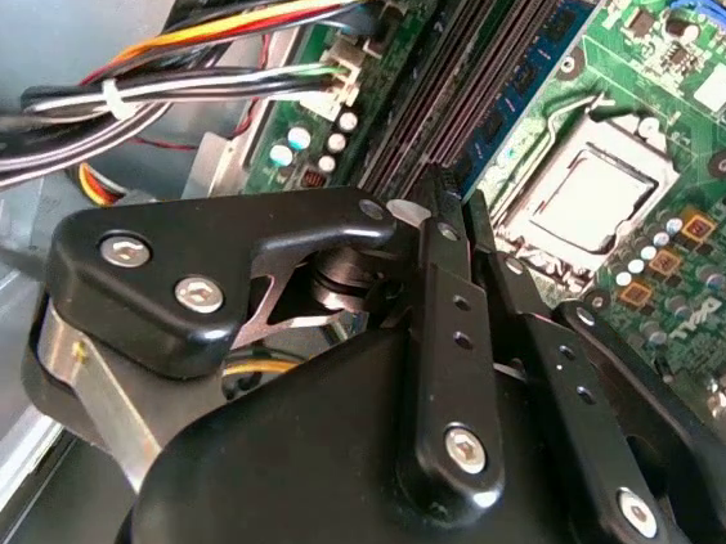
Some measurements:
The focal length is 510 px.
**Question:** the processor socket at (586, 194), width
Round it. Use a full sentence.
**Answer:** The real width of the processor socket at (586, 194) is roughly 5 cm.

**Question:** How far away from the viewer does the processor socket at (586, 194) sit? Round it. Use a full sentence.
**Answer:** Looking through the camera, the processor socket at (586, 194) is about 19 cm away.

